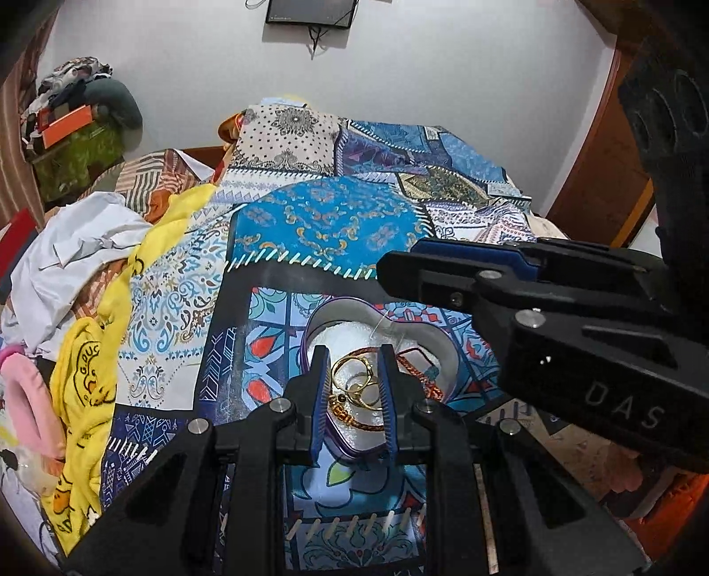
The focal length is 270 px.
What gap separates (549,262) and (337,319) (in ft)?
0.433

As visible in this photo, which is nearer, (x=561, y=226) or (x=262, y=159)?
(x=262, y=159)

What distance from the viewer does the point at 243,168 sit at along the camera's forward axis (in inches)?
18.84

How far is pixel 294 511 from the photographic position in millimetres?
107

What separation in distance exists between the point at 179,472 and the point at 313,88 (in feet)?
4.972

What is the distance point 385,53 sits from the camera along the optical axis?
1009 mm

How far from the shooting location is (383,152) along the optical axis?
63.3 cm

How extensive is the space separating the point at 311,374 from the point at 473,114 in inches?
70.06

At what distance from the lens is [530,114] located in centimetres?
128.4

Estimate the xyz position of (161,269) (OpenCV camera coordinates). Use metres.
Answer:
(-0.184, -0.016, 0.211)

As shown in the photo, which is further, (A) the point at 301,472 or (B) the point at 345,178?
(B) the point at 345,178

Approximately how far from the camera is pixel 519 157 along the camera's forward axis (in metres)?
1.554

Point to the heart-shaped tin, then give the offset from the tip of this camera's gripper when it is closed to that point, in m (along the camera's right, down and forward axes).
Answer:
[341, 307], offset (-0.009, -0.021, 0.050)

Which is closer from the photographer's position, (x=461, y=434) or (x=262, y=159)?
(x=461, y=434)

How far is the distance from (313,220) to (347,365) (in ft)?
0.563

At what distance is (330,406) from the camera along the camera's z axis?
142 mm

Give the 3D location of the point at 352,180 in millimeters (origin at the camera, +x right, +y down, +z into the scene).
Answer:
(-5, -173, 422)

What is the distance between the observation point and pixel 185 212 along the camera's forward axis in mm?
369

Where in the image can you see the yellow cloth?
[84, 377]
